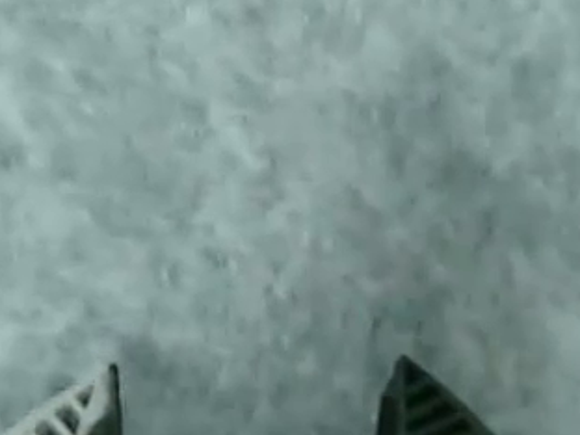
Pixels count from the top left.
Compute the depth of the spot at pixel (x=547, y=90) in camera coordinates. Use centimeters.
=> About 13.5 cm
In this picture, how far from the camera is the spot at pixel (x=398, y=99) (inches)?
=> About 5.0 in
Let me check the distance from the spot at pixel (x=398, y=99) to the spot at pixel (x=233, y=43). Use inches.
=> About 1.0 in
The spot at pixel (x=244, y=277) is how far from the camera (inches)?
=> About 4.7 in
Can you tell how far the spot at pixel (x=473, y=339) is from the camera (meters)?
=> About 0.130 m
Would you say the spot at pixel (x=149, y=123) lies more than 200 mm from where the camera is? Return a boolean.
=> False
